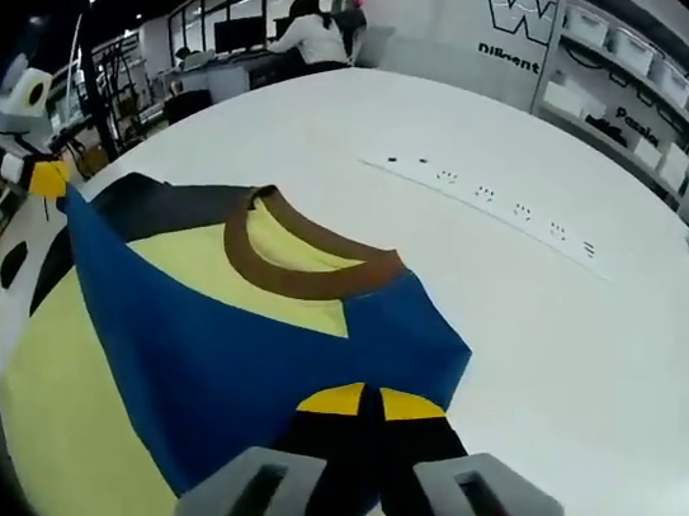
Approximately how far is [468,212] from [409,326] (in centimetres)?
12.9

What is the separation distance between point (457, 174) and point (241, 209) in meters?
0.213

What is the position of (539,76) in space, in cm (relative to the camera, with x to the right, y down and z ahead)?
(151.5, -149.6, 133.7)

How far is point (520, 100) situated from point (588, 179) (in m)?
2.042

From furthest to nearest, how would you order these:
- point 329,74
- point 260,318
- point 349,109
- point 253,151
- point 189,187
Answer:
1. point 329,74
2. point 349,109
3. point 253,151
4. point 189,187
5. point 260,318

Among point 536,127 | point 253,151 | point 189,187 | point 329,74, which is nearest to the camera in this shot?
point 189,187

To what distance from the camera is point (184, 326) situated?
13.5 cm

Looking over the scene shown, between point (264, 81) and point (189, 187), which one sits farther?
point (264, 81)

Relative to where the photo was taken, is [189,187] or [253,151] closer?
[189,187]

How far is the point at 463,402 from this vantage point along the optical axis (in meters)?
0.111

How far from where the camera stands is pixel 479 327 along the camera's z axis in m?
0.139

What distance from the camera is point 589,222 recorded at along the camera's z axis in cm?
21.3

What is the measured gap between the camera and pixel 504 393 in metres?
0.111

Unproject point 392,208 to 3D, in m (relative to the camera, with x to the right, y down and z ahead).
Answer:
(0.039, -0.040, 0.212)

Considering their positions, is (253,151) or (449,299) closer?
(449,299)

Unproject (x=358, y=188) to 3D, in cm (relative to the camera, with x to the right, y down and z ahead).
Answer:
(1.2, -6.2, 23.1)

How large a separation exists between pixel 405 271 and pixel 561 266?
142 mm

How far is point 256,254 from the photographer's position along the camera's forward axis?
0.175 meters

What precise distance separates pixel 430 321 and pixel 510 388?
6.2 cm

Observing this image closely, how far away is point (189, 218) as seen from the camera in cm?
20.4

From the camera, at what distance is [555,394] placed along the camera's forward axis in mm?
104

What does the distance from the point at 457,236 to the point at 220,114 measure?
48.0 cm

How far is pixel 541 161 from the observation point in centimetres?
30.7
